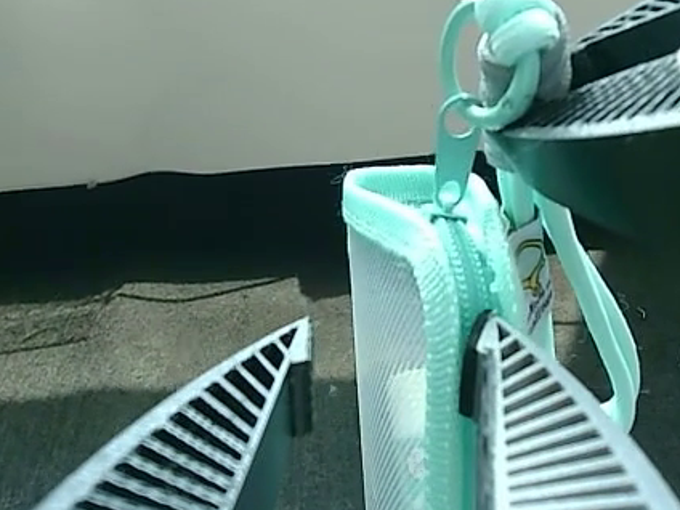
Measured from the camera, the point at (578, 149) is 112 millimeters away.
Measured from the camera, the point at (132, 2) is 378 millimeters away.
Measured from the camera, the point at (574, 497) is 90 millimeters away.
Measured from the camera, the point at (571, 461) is 96 millimeters away.
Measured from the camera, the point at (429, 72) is 424 millimeters away.
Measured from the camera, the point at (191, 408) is 107 millimeters away.
